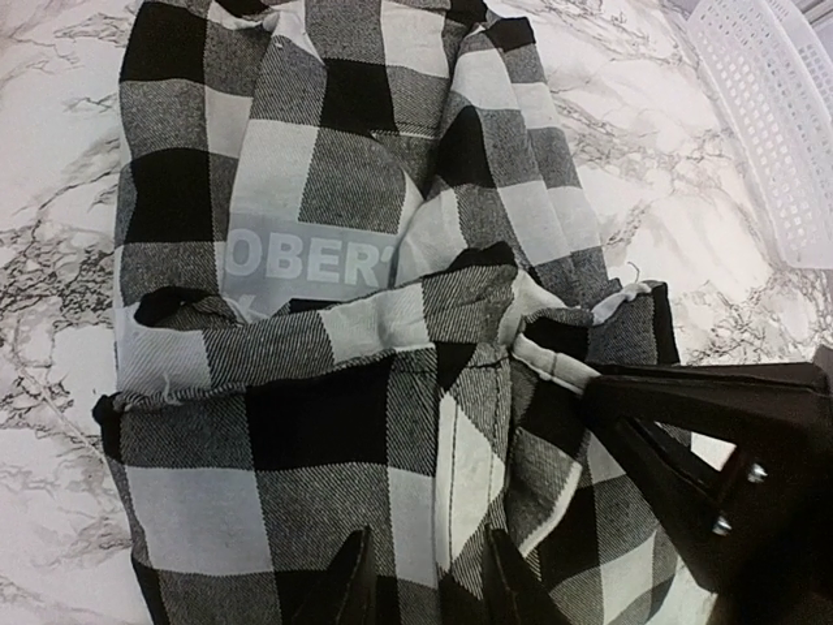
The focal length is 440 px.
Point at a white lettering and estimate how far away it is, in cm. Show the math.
Pixel: (284, 266)
Opposite edges: (283, 277), (288, 234)
Span in pixels = √((288 − 283)² + (277 − 234)²) = 43 px
Actual span ≈ 1.5 cm
Distance = focal length × actual span / span in pixels = 440 × 1.5 / 43 = 15.3 cm
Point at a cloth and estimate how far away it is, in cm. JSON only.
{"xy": [359, 261], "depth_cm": 16.0}
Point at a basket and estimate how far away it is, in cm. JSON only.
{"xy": [768, 64], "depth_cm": 25.5}
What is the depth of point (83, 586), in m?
0.12
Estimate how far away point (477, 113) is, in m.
0.18
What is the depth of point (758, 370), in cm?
10.9
